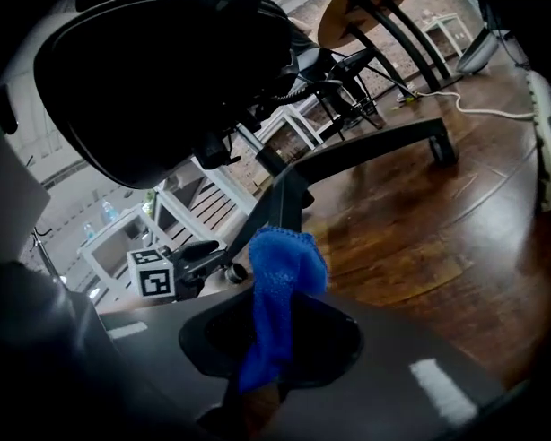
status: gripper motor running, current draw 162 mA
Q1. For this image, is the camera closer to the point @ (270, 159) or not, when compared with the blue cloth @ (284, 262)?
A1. Nope.

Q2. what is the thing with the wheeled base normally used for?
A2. it's an office chair, so it's normally used for sitting on.

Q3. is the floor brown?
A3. yes, it's a shiny brown wooden floor.

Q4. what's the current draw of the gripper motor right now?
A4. 162 mA

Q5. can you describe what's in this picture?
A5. a tilted view of a room with a brown wooden floor, a black office chair on wheels, some white furniture, a cube with black and white markers, and a blue cloth held up close to the camera.

